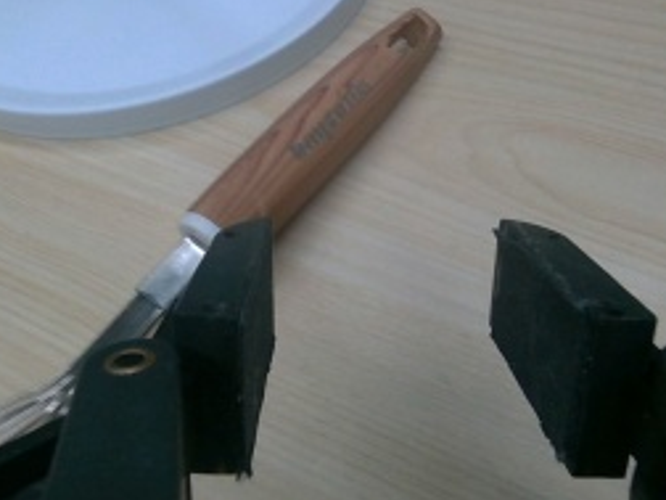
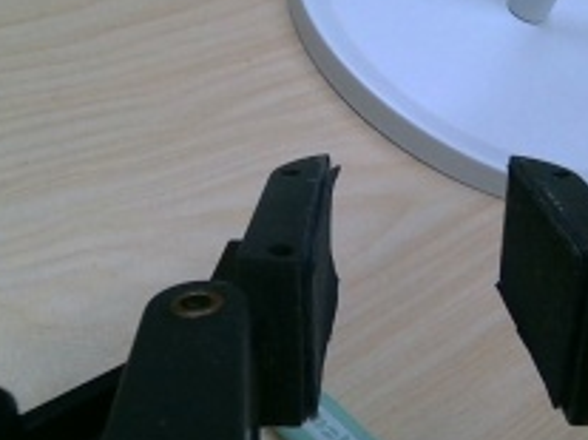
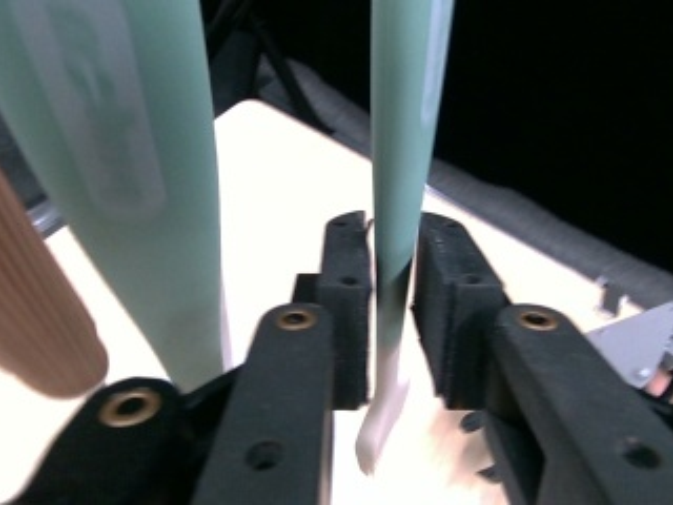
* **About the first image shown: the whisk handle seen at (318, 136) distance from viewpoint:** 16.9 cm.
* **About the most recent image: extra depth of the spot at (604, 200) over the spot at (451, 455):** 84.6 cm.
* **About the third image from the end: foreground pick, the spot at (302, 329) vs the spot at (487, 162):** The spot at (302, 329).
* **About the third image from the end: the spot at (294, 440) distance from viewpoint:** 14.3 cm.
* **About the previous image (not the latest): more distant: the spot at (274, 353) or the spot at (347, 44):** The spot at (347, 44).
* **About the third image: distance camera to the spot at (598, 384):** 5.9 cm.
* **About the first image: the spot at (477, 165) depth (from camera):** 18.2 cm.
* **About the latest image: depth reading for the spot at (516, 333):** 7.1 cm.
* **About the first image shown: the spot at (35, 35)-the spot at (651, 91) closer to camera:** The spot at (651, 91).
